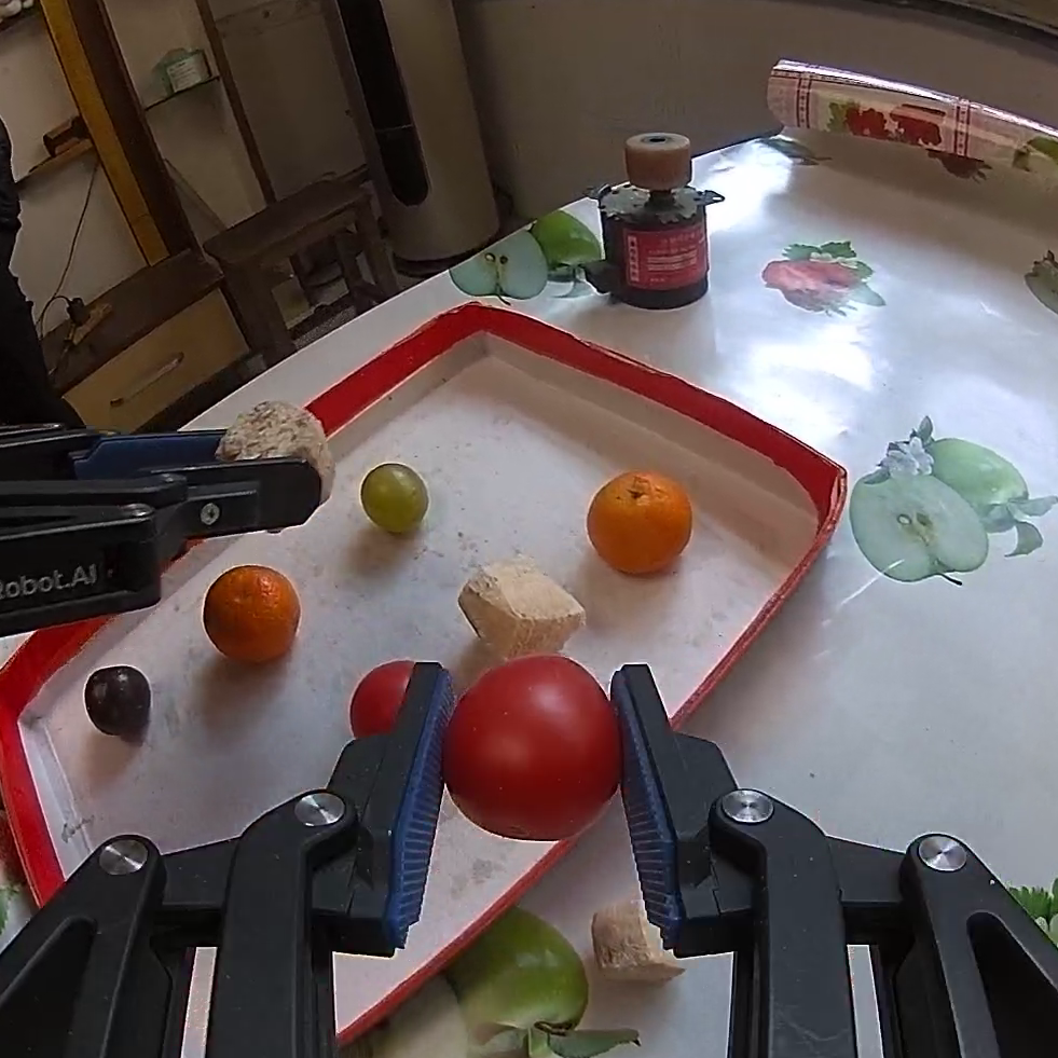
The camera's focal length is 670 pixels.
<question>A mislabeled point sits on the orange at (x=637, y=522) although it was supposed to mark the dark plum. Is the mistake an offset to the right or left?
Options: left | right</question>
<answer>right</answer>
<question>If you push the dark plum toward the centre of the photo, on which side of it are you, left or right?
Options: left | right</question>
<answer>left</answer>
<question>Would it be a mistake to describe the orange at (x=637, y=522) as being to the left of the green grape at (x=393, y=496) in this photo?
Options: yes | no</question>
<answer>yes</answer>
